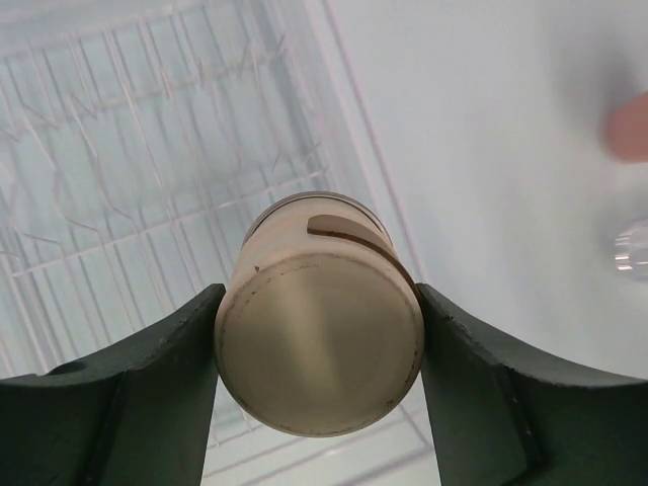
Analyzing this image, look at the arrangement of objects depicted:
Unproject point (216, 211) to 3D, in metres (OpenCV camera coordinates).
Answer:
(-0.099, -0.031, 0.352)

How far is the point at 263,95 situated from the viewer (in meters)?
0.357

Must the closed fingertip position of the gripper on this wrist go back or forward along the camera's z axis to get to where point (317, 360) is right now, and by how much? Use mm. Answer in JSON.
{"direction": "back", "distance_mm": 30}

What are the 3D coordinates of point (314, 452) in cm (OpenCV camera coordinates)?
(-1.2, 19.0, 36.2)

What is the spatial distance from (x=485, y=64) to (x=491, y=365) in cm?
38.4

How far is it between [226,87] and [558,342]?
15.80 inches

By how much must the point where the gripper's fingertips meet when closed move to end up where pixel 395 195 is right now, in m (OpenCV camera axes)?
(0.065, -0.065, 0.222)

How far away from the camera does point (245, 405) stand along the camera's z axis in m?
0.124

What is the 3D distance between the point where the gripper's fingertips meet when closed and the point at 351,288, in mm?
37

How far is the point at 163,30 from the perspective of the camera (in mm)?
347

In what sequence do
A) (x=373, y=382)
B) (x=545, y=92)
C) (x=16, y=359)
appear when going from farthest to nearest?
1. (x=545, y=92)
2. (x=16, y=359)
3. (x=373, y=382)

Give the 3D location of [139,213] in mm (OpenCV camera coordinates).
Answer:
(-165, -29, 344)

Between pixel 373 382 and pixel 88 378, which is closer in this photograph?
pixel 88 378

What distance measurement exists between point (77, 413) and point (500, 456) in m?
0.075

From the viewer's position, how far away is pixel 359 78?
36.8 cm

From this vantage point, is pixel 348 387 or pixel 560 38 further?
pixel 560 38

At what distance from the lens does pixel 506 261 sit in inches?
15.12

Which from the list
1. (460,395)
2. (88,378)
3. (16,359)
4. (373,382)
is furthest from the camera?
(16,359)

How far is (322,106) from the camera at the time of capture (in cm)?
36.4

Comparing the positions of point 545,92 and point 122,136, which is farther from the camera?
point 545,92

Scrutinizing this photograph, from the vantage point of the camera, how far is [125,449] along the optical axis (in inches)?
2.92

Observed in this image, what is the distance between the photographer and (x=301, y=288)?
113 mm

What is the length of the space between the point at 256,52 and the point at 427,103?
0.166m

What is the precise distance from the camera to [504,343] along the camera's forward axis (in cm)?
8.8

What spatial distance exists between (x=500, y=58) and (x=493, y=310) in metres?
0.247

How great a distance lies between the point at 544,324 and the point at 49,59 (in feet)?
1.686

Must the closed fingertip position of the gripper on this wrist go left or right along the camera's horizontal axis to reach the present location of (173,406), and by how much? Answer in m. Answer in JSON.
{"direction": "left", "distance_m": 0.036}
